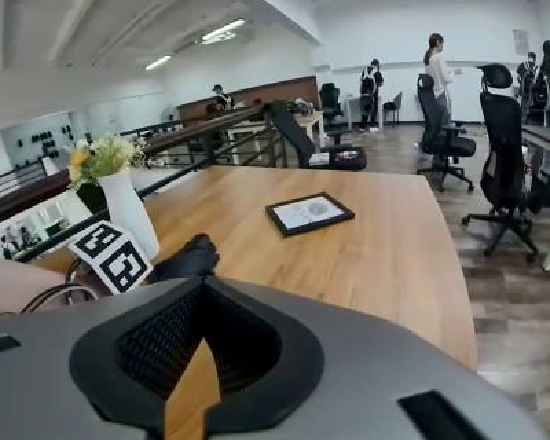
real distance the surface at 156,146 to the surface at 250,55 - 5.79 meters
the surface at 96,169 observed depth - 0.33 meters
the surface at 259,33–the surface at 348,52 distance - 2.47 meters
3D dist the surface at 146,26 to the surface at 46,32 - 2.30 meters
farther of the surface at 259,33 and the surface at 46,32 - the surface at 259,33
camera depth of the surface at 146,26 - 2.76 meters
